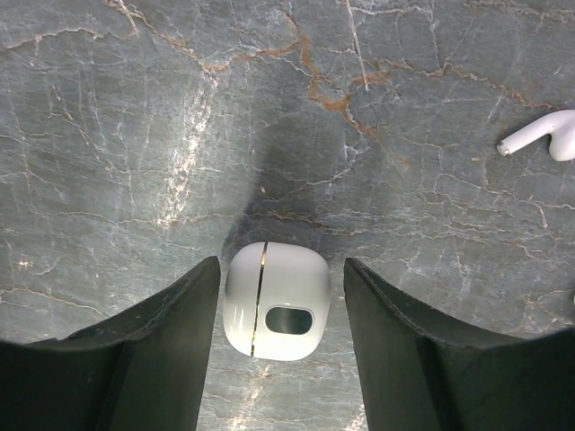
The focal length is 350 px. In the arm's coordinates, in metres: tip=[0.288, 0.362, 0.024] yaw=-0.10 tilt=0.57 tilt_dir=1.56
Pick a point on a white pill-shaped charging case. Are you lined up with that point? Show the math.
White pill-shaped charging case: at (278, 286)
Going straight down, the gripper lands at: (281, 265)
Error right in the image ≈ 0.000 m
Error up in the image ≈ -0.003 m
Image right, in the arm's axes = (cos(yaw), sin(yaw)) = (cos(-0.10), sin(-0.10)) = (0.995, -0.100)
Image up, in the arm's axes = (-sin(yaw), cos(yaw)) = (0.100, 0.995)
Move = error right × image right + error up × image up = 0.000 × (0.995, -0.100) + (-0.003) × (0.100, 0.995) = (0.000, -0.003) m
Target = tip + move = (0.288, 0.362) + (0.000, -0.003) = (0.288, 0.359) m
Distance to move = √(0.000² + (-0.003)²) = 0.003 m
Lined up (within 0.02 m)? 0.003 < 0.02, so yes
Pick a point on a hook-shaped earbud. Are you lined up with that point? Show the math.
Hook-shaped earbud: at (558, 125)
Going straight down, the gripper lands at: (281, 265)
Error right in the image ≈ 0.103 m
Error up in the image ≈ 0.058 m
Image right, in the arm's axes = (cos(yaw), sin(yaw)) = (cos(-0.10), sin(-0.10)) = (0.995, -0.100)
Image up, in the arm's axes = (-sin(yaw), cos(yaw)) = (0.100, 0.995)
Move = error right × image right + error up × image up = 0.103 × (0.995, -0.100) + 0.058 × (0.100, 0.995) = (0.108, 0.047) m
Target = tip + move = (0.288, 0.362) + (0.108, 0.047) = (0.396, 0.409) m
Distance to move = √(0.108² + 0.047²) = 0.118 m
Lined up (within 0.02 m)? 0.118 ≥ 0.02, so no
